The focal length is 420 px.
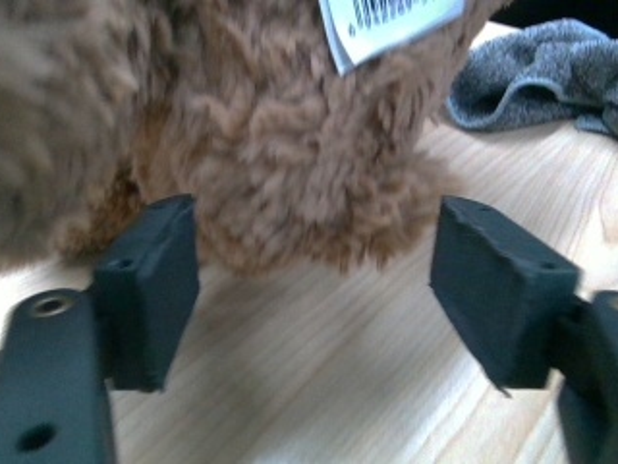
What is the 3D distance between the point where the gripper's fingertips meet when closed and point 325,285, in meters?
0.08

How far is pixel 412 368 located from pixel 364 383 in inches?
0.81

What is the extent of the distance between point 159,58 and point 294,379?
0.12 meters

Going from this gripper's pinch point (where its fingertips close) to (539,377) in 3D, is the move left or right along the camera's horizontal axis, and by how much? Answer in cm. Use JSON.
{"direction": "right", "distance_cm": 3.9}

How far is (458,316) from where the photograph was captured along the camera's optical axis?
98 millimetres

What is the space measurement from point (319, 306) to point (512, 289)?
0.367 feet

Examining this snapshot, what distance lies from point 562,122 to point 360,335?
0.24 meters

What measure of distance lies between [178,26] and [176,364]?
0.12m

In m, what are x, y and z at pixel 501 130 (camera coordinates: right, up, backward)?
(0.133, 0.070, -0.295)

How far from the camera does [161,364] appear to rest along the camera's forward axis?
7.6 centimetres

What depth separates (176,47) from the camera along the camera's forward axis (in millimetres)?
117

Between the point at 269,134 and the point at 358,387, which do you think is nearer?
the point at 269,134

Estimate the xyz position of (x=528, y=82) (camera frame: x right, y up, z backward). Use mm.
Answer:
(141, 96, -275)

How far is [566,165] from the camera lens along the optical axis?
0.27 metres

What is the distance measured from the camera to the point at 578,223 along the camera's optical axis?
230 millimetres

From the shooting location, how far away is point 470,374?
163 millimetres

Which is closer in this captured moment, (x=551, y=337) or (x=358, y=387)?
(x=551, y=337)

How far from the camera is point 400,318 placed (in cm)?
18.0

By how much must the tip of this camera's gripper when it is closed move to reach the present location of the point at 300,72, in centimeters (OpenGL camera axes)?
(-0.7, 4.8, -0.9)

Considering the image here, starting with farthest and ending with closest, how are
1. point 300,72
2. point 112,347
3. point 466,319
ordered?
point 300,72 > point 466,319 > point 112,347

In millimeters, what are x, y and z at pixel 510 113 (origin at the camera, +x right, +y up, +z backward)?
(134, 79, -285)

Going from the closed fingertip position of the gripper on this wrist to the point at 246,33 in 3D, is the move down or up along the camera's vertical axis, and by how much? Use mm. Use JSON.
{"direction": "up", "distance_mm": 56}

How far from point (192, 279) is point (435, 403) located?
108 mm

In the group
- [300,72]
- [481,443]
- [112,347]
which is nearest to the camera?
[112,347]

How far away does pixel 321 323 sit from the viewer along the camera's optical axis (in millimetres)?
176

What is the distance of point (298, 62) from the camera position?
0.12 m
